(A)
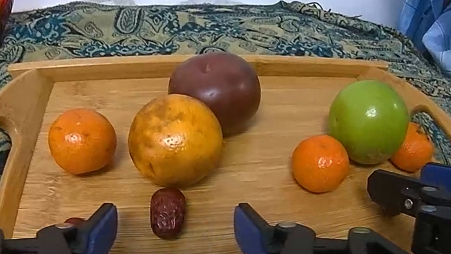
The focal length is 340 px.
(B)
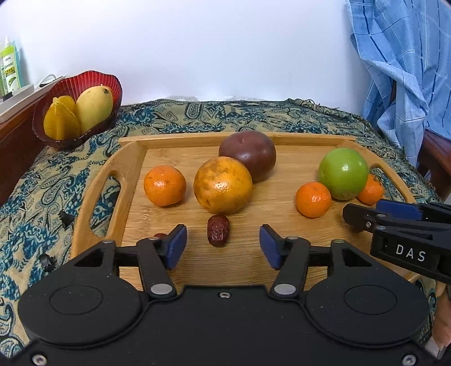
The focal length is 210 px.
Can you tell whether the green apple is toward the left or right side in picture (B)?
right
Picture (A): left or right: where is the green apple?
right
